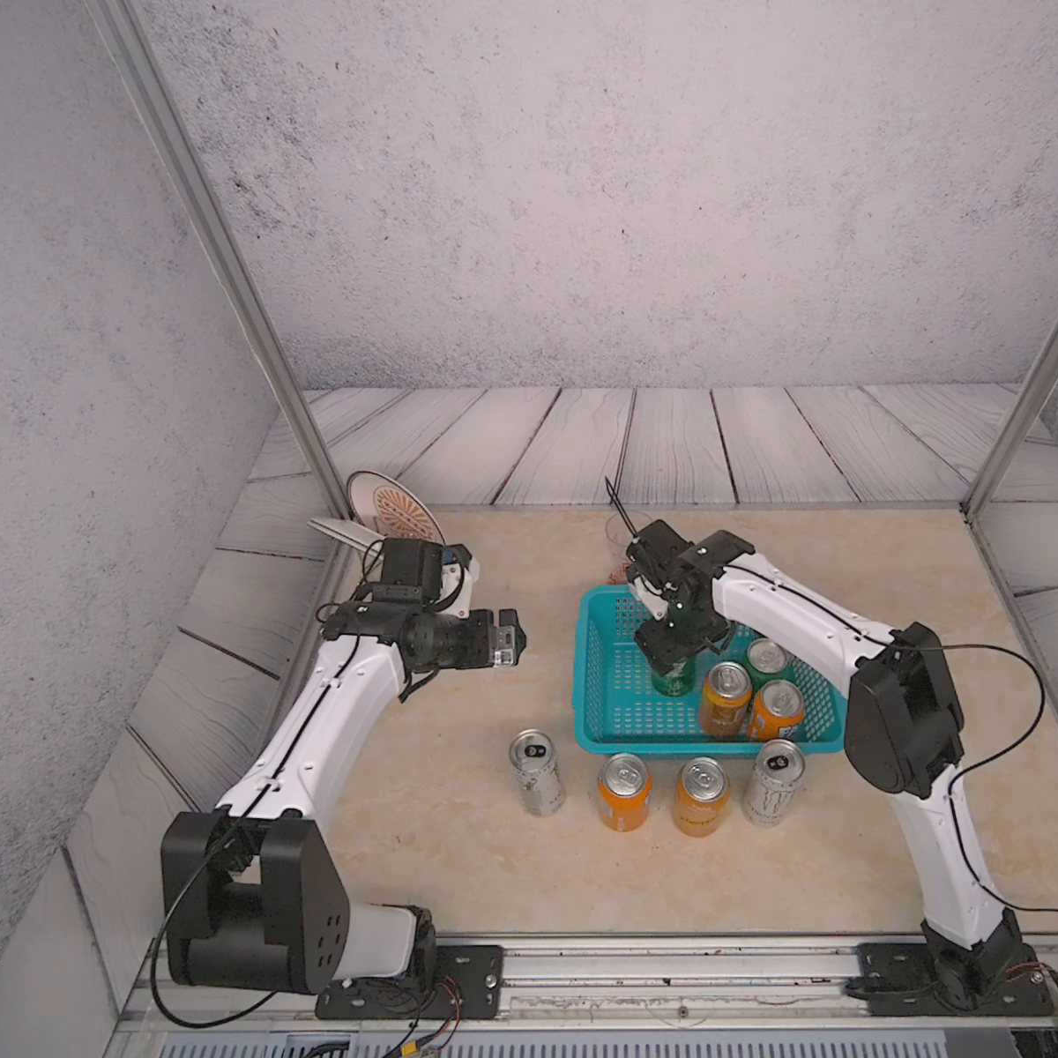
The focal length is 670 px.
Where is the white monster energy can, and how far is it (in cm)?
(775, 778), 76.2 cm
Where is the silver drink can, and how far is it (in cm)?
(532, 752), 77.8 cm
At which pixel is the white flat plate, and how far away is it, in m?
(346, 534), 0.920 m
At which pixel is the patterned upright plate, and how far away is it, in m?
(377, 502), 1.059 m
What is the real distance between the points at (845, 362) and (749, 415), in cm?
16.8
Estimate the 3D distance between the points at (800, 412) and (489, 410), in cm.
51.8
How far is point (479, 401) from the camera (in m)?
1.096
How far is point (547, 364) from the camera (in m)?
1.043
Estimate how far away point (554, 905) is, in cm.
80.6
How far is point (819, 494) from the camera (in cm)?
125.6
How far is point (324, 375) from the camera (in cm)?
106.2
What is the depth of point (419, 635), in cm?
61.9
